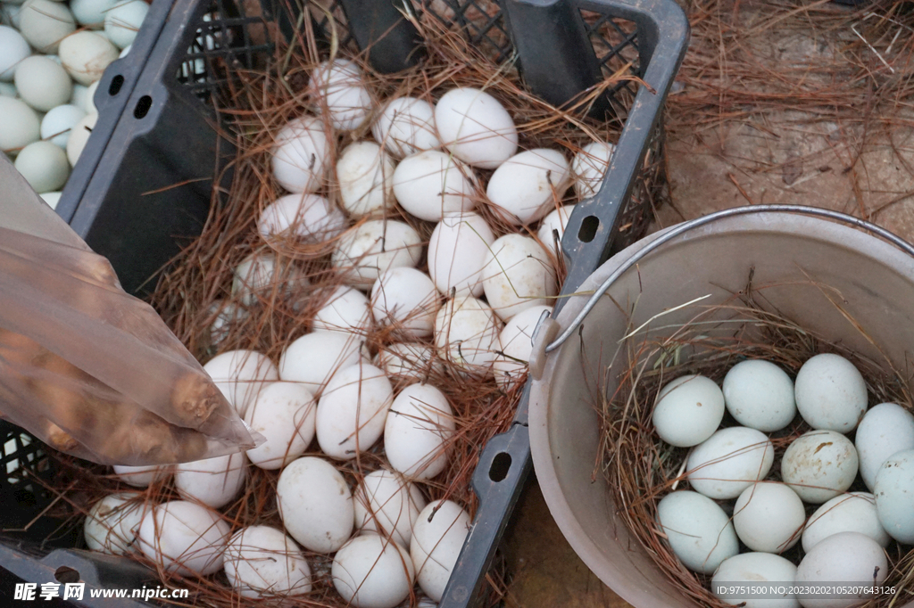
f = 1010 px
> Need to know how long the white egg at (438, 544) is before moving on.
6.0 centimeters
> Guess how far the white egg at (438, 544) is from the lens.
62.3 centimeters
